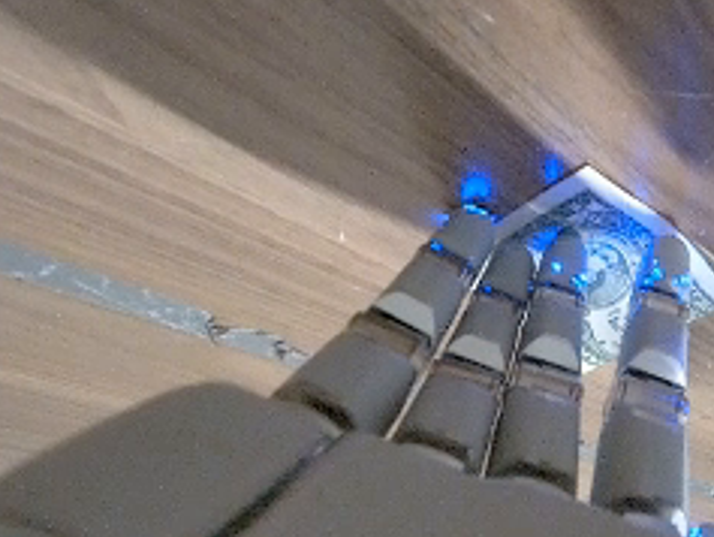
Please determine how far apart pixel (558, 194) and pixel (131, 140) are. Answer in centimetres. 9.9
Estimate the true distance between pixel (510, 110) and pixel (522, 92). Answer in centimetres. 0.6
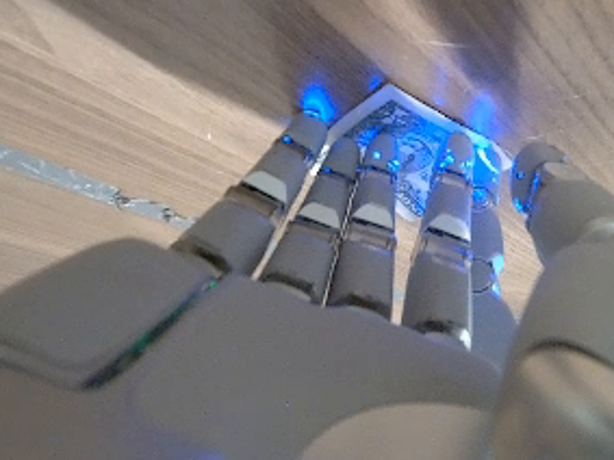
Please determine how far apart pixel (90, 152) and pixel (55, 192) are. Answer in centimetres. 4.5
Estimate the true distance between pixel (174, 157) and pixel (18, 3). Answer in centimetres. 8.0
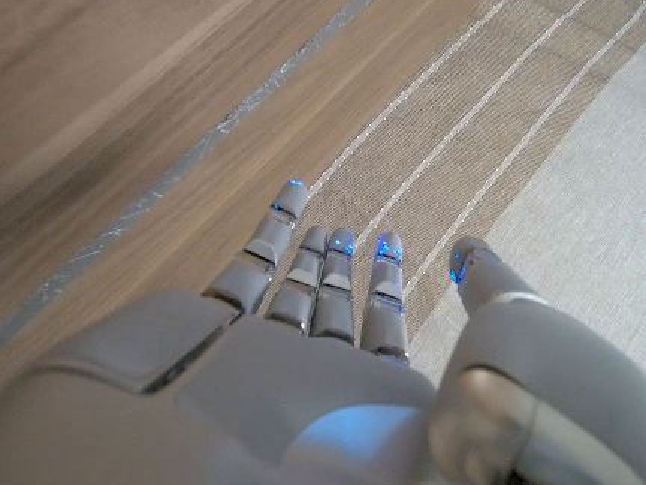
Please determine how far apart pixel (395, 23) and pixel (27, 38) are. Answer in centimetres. 35.5
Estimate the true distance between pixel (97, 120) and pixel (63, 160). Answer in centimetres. 2.5
